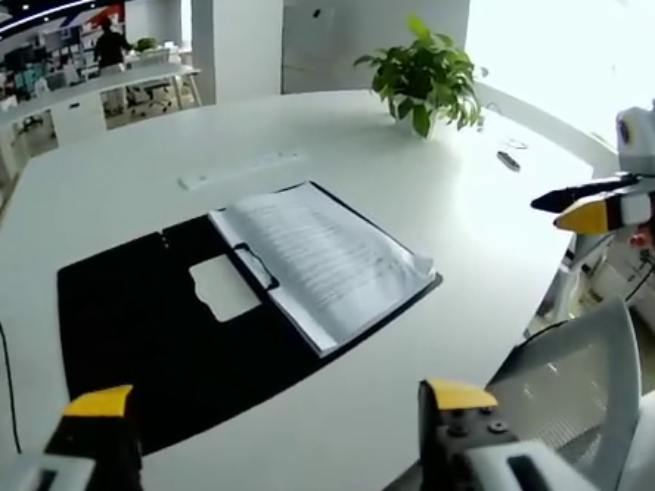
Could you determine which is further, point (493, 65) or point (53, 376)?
point (493, 65)

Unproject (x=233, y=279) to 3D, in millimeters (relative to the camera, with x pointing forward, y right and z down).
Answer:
(387, -120, 44)

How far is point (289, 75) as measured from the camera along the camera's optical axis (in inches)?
135.95

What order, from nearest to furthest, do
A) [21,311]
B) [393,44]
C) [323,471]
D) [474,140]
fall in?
[323,471] < [21,311] < [474,140] < [393,44]

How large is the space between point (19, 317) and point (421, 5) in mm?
3090

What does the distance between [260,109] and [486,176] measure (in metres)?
0.77

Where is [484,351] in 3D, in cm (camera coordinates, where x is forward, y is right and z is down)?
(34.0, 20.2, 13.0)

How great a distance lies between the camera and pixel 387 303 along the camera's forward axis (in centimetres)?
37.3

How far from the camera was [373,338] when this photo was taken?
0.34 metres

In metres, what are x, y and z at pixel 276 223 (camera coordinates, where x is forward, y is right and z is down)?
(0.468, -0.077, -0.034)

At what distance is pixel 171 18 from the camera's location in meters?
4.94

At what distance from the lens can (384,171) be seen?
68.7 centimetres

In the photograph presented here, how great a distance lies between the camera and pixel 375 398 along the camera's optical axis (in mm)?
286

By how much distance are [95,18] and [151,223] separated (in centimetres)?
710.2

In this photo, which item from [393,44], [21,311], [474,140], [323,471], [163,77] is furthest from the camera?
[393,44]

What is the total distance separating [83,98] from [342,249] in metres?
2.28

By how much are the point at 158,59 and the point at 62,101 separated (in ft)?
8.60

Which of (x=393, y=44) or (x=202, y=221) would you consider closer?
(x=202, y=221)

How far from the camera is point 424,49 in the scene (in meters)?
0.77

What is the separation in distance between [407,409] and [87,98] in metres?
2.48

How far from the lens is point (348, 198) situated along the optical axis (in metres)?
0.57

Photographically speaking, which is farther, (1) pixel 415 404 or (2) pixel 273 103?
(2) pixel 273 103

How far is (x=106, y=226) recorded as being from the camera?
44.0cm
